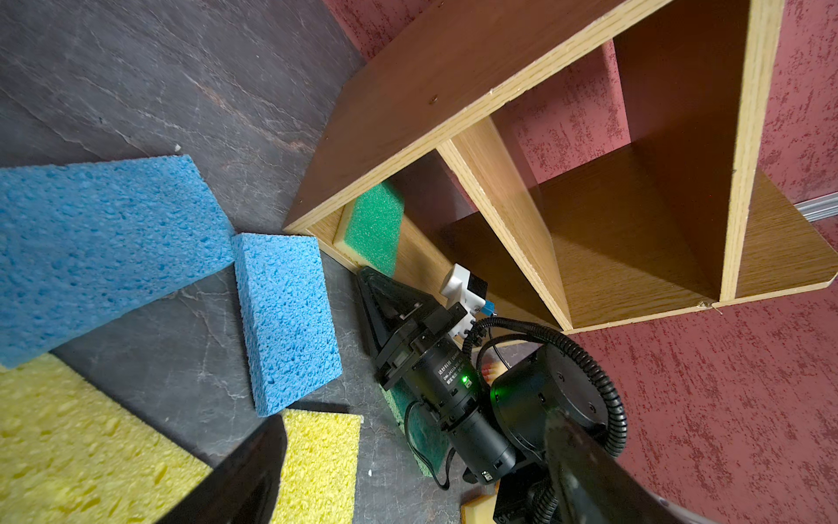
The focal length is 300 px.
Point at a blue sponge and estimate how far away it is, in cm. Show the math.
Position in the image: (286, 311)
Edges: (243, 326), (331, 314)
Apparent span = √((331 − 243)² + (326 − 314)²) = 89 px
True span ≈ 7.5 cm
Depth = focal length × true span / apparent span = 300 × 7.5 / 89 = 25.3 cm
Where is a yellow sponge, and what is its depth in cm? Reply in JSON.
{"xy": [321, 455], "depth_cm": 22.6}
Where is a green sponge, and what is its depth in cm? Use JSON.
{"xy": [371, 219], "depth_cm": 32.0}
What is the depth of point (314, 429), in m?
0.23
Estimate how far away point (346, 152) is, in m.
0.27
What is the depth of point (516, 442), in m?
0.21
